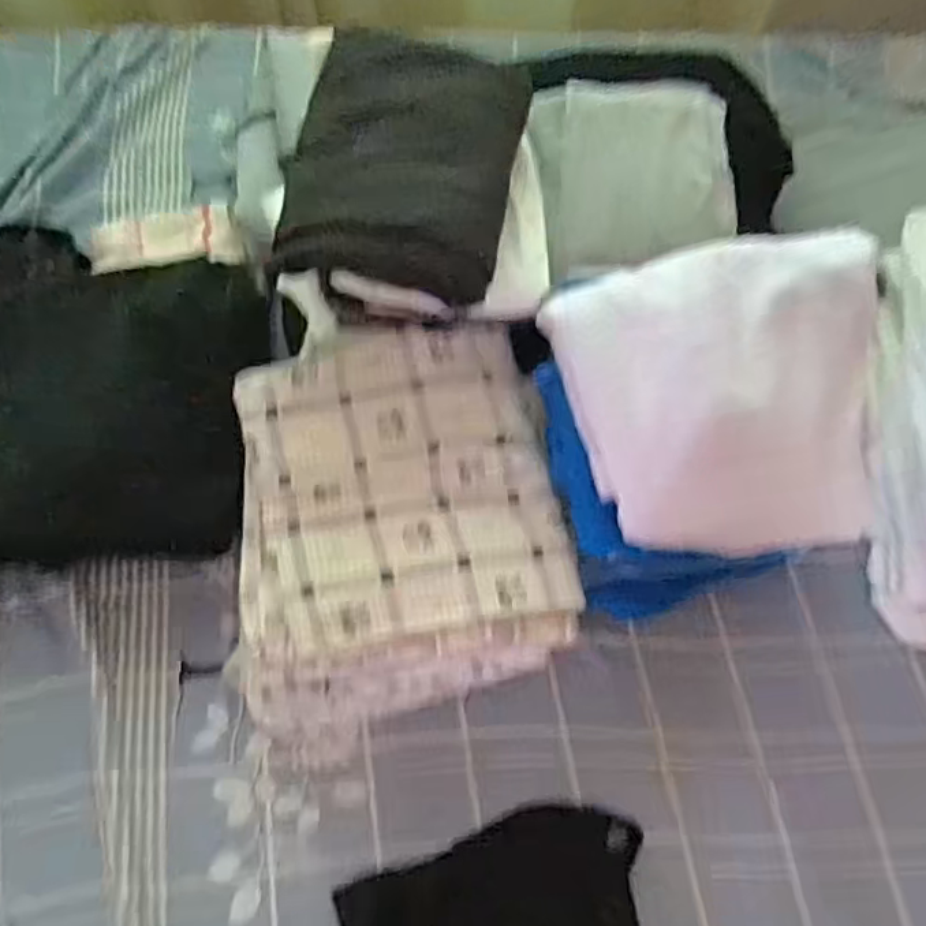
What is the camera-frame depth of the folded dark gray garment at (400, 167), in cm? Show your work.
Edges: (429, 42), (377, 280)
Real size across the view: about 19.9 cm
Apparent size = sqrt((429 - 377)^2 + (280 - 42)^2) = 244 px
Focal length: about 800 px
Depth = focal length * real size / apparent size = 800 * 19.9 / 244 = 65.2 cm
